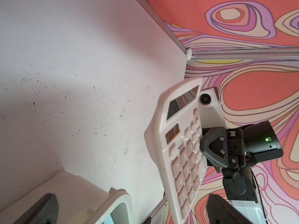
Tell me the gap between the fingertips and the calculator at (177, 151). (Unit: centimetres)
The calculator at (177, 151) is 8.4 cm away.
